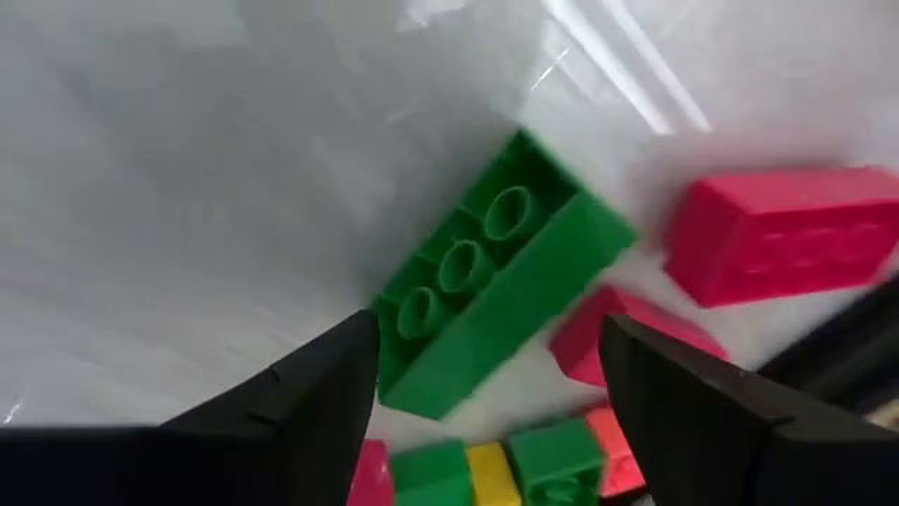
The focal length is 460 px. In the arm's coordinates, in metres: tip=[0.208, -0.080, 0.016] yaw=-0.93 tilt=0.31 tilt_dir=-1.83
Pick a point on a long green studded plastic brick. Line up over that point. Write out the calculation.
Long green studded plastic brick: at (490, 274)
Going straight down, the gripper lands at: (492, 330)
Offset right in the image ≈ -0.002 m
Offset up in the image ≈ 0.019 m
Image right, in the arm's axes = (cos(yaw), sin(yaw)) = (cos(-0.93), sin(-0.93)) = (0.598, -0.802)
Image up, in the arm's axes = (-sin(yaw), cos(yaw)) = (0.802, 0.598)
Move = offset right × image right + offset up × image up = -0.002 × (0.598, -0.802) + 0.019 × (0.802, 0.598) = (0.014, 0.013) m
Target = tip + move = (0.208, -0.080) + (0.014, 0.013) = (0.222, -0.067) m
Length of the move = √(0.014² + 0.013²) = 0.019 m
Lined up before the move (within 0.02 m)? 0.019 < 0.02, so yes
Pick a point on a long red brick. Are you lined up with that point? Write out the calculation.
Long red brick: at (780, 231)
Going straight down, the gripper lands at: (492, 330)
Offset right in the image ≈ 0.076 m
Offset up in the image ≈ 0.017 m
Image right, in the arm's axes = (cos(yaw), sin(yaw)) = (cos(-0.93), sin(-0.93)) = (0.598, -0.802)
Image up, in the arm's axes = (-sin(yaw), cos(yaw)) = (0.802, 0.598)
Move = offset right × image right + offset up × image up = 0.076 × (0.598, -0.802) + 0.017 × (0.802, 0.598) = (0.059, -0.051) m
Target = tip + move = (0.208, -0.080) + (0.059, -0.051) = (0.267, -0.131) m
Length of the move = √(0.059² + (-0.051)²) = 0.078 m
Lined up (within 0.02 m)? 0.078 ≥ 0.02, so no
